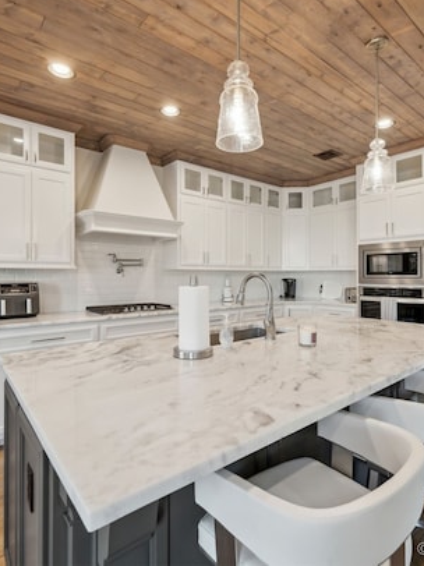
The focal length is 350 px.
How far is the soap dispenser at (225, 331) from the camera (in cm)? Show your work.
Endpoints: (227, 313), (227, 348)
True size ≈ 16.2 cm
Size in pixels = 348 - 313 = 35 px
Depth = focal length · true size / size in pixels = 350 · 16.2 / 35 = 162.0 cm
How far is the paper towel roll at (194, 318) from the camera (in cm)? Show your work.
Endpoints: (193, 285), (194, 352)
True size ≈ 26.8 cm
Size in pixels = √((194 - 193)² + (352 - 285)²) = 67 px
Depth = focal length · true size / size in pixels = 350 · 26.8 / 67 = 140.0 cm
